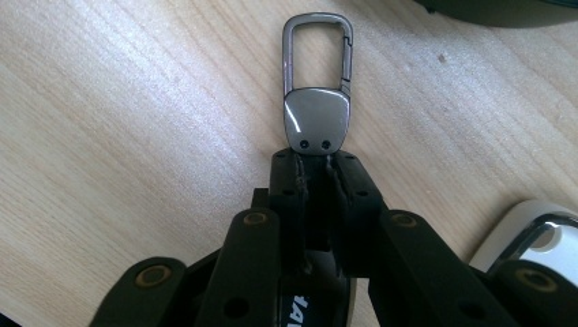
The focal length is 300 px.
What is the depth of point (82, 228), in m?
0.114
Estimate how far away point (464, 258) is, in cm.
12.1
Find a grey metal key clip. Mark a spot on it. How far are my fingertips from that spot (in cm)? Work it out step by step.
Where the fingertips would meet: pixel (311, 186), depth ≈ 11.2 cm
Grey metal key clip: pixel (318, 106), depth ≈ 8.3 cm
Forward = object depth - fingertip depth = 8.3 - 11.2 = -2.9 cm
Right of the fingertips ≈ 0.0 cm
Down from the fingertips ≈ -2.4 cm
Straight-line distance = √(forward² + right² + down²) = √((-2.9)² + 0.0² + (-2.4)²) = 3.8 cm
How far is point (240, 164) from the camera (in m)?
0.107
